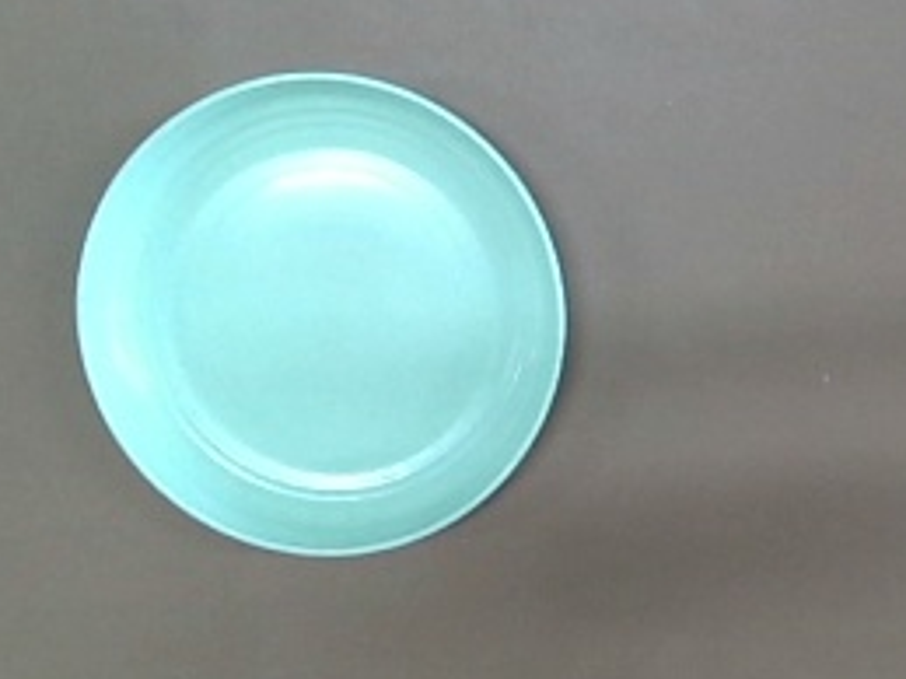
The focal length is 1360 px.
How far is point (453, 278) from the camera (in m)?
0.565
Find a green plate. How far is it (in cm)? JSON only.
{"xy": [320, 316], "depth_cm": 56.9}
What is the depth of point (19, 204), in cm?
56.8
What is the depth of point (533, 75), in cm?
55.7
